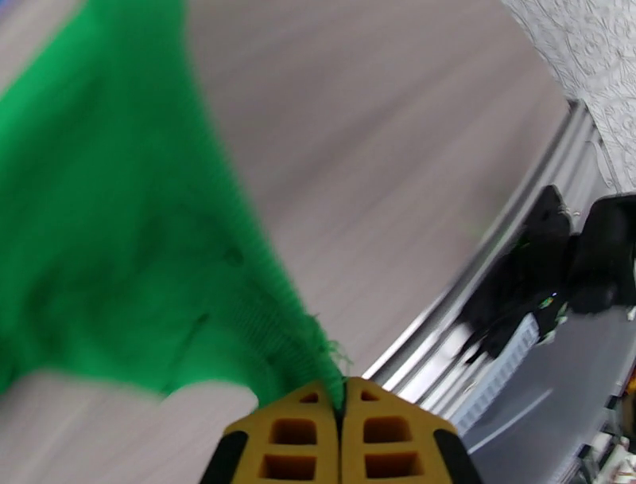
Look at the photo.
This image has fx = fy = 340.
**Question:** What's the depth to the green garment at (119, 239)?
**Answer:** 17.1cm

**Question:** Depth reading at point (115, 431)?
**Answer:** 17.0cm

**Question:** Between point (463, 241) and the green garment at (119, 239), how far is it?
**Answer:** 26.2cm

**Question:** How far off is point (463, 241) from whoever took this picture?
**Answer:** 27.1cm

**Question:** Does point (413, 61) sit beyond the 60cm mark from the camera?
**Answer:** No

